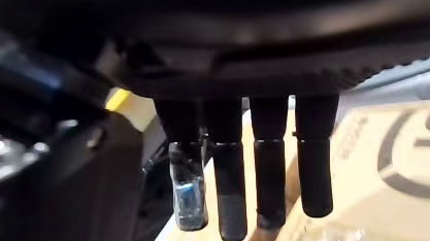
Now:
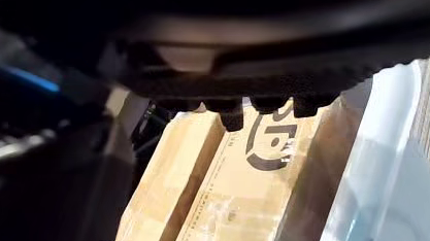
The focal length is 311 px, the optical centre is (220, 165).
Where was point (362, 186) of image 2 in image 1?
out of view
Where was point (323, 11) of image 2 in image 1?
on the gripper
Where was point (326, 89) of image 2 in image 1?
on the gripper
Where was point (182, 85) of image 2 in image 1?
on the gripper
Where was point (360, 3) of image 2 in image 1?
on the gripper
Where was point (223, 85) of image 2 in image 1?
on the gripper
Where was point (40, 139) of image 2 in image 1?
on the gripper
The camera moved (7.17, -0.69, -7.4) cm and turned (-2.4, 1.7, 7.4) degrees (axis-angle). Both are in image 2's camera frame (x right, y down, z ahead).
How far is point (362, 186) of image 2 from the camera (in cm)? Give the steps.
Match in image 1: out of view, so can't triangulate
Estimated depth ≈ 18.9 cm
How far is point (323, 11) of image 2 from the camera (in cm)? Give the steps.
Match in image 1: it moves with the camera, so can't triangulate
Estimated depth ≈ 5.0 cm
